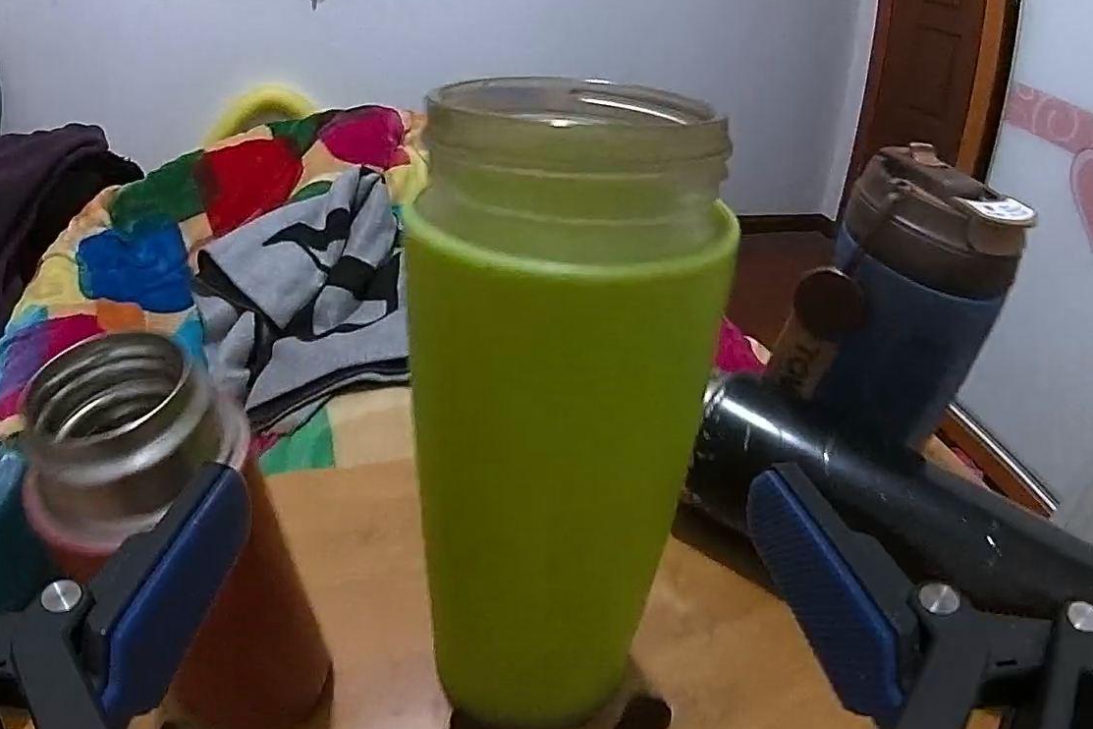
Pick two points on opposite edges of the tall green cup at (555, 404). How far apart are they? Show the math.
Actual size ≈ 5.4 cm
Endpoints: (412, 407), (701, 401)
Size in pixels = √((701 − 412)² + (407 − 401)²) = 289 px
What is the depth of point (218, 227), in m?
0.681
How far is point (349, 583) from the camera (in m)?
0.212
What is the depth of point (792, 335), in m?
0.238
